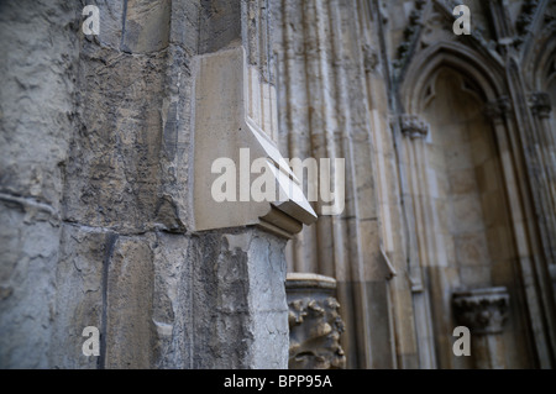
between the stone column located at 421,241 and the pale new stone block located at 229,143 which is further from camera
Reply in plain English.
Between the stone column located at 421,241 and the pale new stone block located at 229,143, the more distant from the lens is the stone column.
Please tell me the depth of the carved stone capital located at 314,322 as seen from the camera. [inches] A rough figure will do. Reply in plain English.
The carved stone capital located at 314,322 appears at a camera distance of 90 in.
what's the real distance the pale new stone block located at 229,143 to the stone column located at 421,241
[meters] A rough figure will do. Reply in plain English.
Taking depth into account, the pale new stone block located at 229,143 and the stone column located at 421,241 are 2.93 m apart.
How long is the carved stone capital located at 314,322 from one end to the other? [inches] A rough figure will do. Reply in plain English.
Lengthwise, the carved stone capital located at 314,322 comes in at around 13 in.
